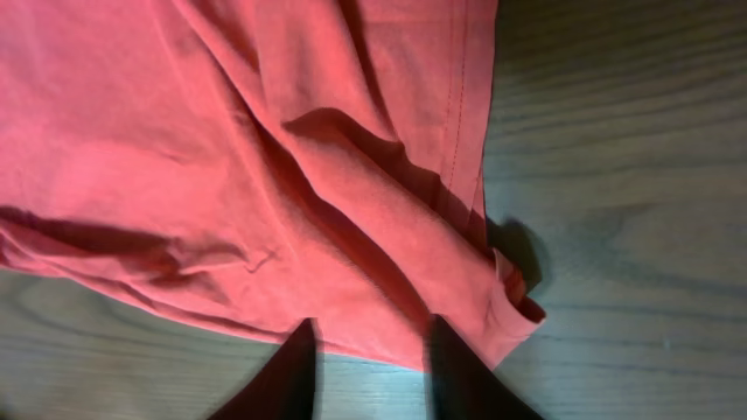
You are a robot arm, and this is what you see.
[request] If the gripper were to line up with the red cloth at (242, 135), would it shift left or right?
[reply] left
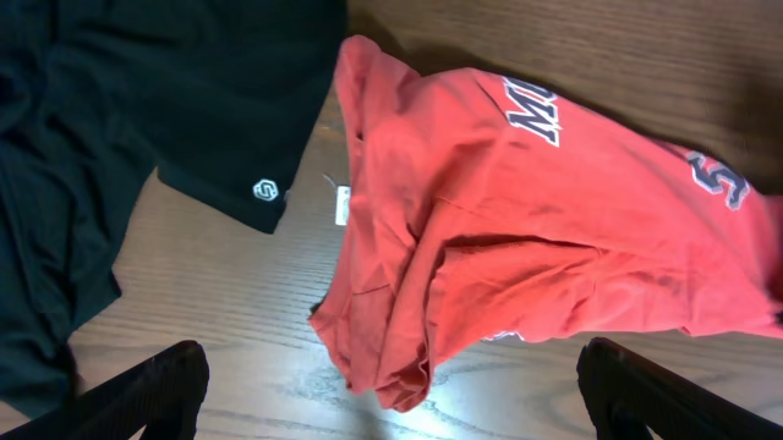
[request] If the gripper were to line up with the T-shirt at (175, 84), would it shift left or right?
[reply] left
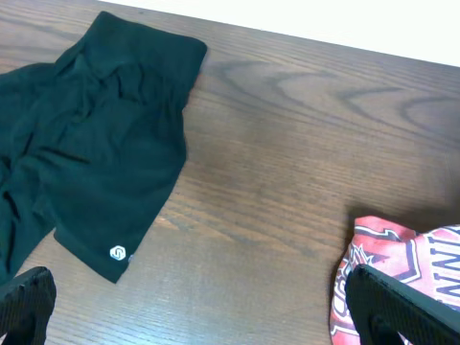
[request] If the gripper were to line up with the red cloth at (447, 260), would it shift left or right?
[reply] right
